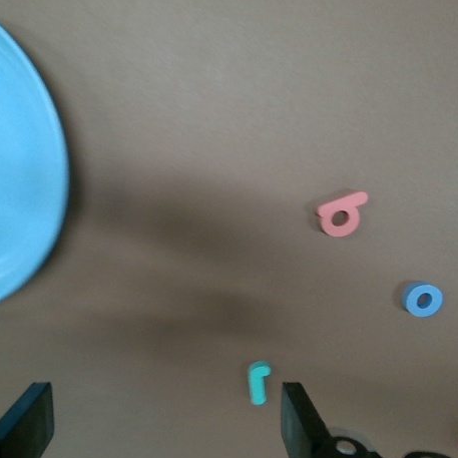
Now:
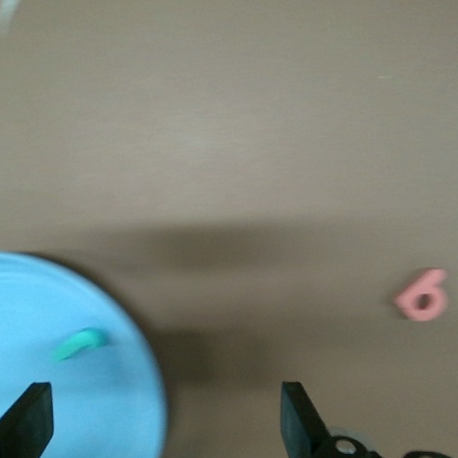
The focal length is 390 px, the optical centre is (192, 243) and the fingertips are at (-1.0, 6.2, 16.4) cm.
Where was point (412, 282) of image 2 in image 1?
[337, 197]
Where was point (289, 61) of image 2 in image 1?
out of view
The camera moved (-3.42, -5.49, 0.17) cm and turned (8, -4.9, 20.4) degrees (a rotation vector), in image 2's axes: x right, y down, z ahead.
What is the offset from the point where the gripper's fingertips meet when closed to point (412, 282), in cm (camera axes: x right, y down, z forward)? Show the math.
In image 1: (337, 197)
Lens distortion: small
Corrected for the turn = (337, 197) rotated by (-8, 4.9, -20.4) degrees = (357, 196)
Shift in y = 196 - 282 = -86 px
Pixels from centre = 196 - 243 = -47 px
Depth = (focal length * move down - pixels from centre * move ahead) / shift = (390 * (-5.49) - (-47) * 0.17) / (-86) = (-2141.1 - (-7.99)) / (-86) = -2133.11 / (-86) = 24.8 cm
Right of the camera = (x - centre x) * depth / focal length = (412 - 192) * 24.8 / 390 = 14.0 cm
Down from the camera = (y - centre y) * depth / focal length = (282 - 243) * 24.8 / 390 = 2.5 cm
Offset = (right, down, depth) - fingertips = (14.0, 2.5, 24.8) - (-1.0, 6.2, 16.4) = (15.0, -3.7, 8.4) cm
Would closing now pinch that exact spot? no
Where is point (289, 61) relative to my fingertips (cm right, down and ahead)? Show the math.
In image 1: out of view, so can't triangulate
Depth ~ 22.9 cm
Right of the camera = (x - centre x) * depth / focal length = (289 - 192) * 22.9 / 390 = 5.7 cm
Down from the camera = (y - centre y) * depth / focal length = (61 - 243) * 22.9 / 390 = -10.7 cm
Offset = (right, down, depth) - fingertips = (5.7, -10.7, 22.9) - (-1.0, 6.2, 16.4) = (6.7, -16.9, 6.5) cm
Would closing now pinch that exact spot? no
